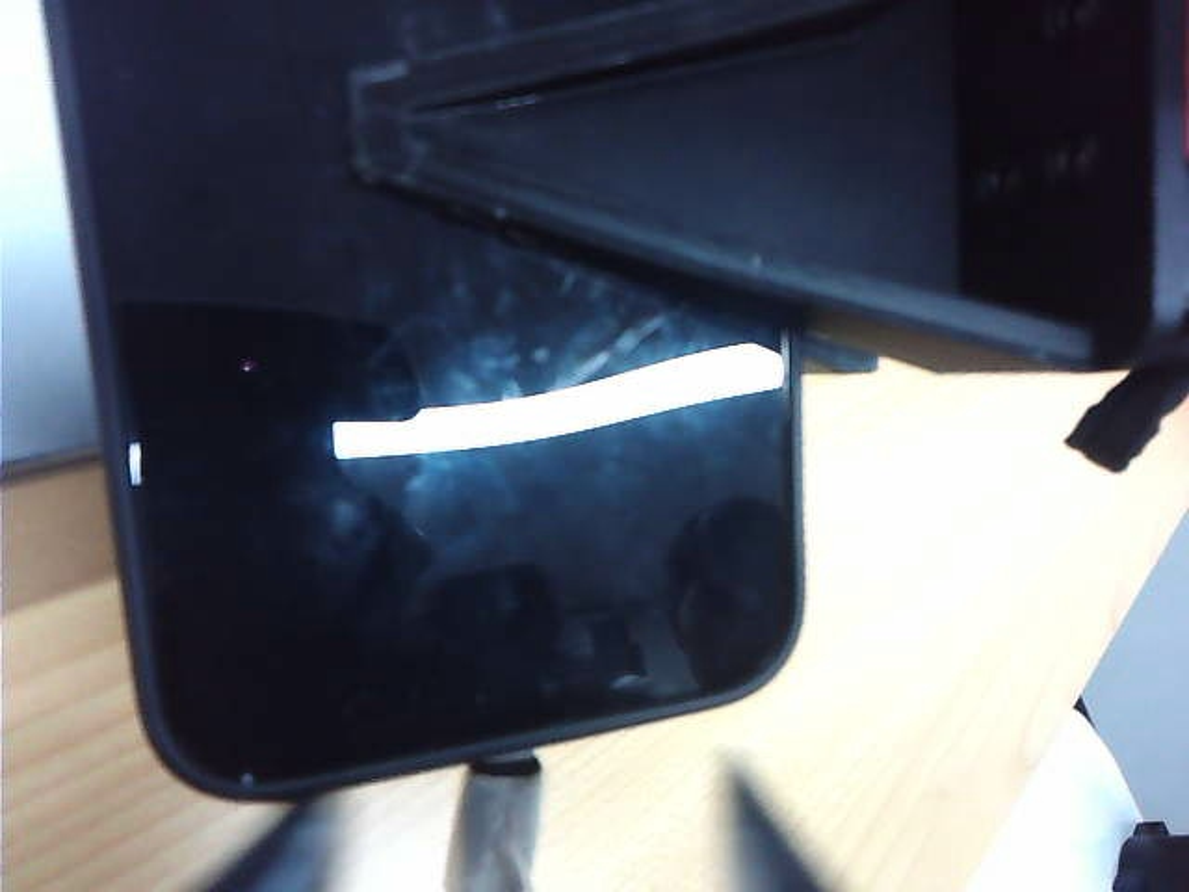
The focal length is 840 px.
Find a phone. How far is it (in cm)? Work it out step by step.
Pixel: (456, 497)
Endpoints: (101, 408), (755, 321)
Span in pixels = √((755 − 101)² + (408 − 321)²) = 660 px
Real span ≈ 7.1 cm
Distance = focal length × real span ÷ span in pixels = 840 × 7.1 ÷ 660 = 9.0 cm
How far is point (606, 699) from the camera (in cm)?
10.2
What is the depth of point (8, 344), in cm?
12.3
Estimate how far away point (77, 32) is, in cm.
7.8
